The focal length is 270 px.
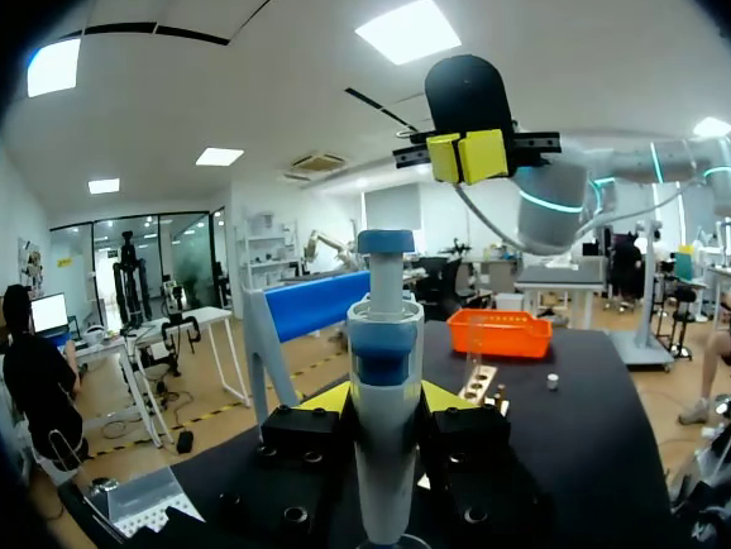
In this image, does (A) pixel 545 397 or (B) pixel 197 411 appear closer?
(A) pixel 545 397

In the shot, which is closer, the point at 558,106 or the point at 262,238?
the point at 558,106

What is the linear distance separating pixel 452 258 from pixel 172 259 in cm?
547.2

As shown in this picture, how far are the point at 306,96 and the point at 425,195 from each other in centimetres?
405.1

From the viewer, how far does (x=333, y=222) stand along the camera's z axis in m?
6.31

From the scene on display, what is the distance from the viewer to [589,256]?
3.54m

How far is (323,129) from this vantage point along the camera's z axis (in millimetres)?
3024

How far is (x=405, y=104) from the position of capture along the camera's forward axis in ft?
8.21

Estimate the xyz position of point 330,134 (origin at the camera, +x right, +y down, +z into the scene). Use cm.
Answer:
(-48.2, -185.0, 320.3)

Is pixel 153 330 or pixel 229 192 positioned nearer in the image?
pixel 153 330

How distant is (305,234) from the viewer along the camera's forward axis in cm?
564.7

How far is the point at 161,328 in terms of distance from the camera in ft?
4.06

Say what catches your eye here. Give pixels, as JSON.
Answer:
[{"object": "pipette", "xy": [386, 435]}]

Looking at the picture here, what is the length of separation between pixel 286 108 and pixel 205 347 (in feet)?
10.21

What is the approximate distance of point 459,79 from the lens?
0.17 meters

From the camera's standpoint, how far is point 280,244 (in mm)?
5137

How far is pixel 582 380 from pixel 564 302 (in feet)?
12.47

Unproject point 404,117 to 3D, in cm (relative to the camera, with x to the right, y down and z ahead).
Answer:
(43.2, -189.5, 280.6)
